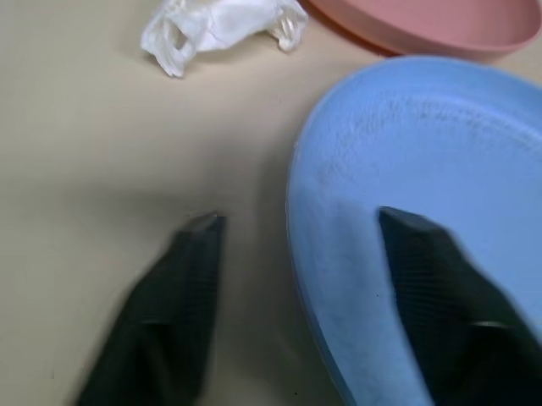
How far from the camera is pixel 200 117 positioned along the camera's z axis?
144 millimetres

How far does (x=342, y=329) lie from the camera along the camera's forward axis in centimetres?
9.7

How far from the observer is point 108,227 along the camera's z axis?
112mm

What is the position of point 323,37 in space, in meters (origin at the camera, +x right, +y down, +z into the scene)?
(0.032, -0.094, 0.190)

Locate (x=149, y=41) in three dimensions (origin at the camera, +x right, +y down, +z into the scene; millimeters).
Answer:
(-49, -68, 139)

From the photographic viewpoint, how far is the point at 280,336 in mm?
97

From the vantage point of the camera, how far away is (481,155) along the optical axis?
0.17 m

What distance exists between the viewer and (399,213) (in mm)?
94

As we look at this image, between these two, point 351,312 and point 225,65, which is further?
point 225,65

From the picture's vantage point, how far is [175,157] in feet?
0.43

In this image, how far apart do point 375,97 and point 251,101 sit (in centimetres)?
5.6

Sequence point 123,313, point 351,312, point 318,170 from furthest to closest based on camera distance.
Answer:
point 318,170, point 351,312, point 123,313

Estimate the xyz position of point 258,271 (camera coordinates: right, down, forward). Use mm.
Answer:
(-3, 22, 109)

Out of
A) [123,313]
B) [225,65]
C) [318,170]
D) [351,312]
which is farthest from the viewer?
[225,65]

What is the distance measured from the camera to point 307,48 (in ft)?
0.59

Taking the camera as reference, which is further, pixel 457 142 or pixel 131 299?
pixel 457 142

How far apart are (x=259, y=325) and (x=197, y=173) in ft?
0.20

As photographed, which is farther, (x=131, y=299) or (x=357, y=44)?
(x=357, y=44)

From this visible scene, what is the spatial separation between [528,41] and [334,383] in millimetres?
224

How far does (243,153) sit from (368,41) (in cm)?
10.6

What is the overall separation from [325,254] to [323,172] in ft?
0.11

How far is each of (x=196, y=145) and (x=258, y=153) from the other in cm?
2.5

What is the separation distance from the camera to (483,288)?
6.5cm
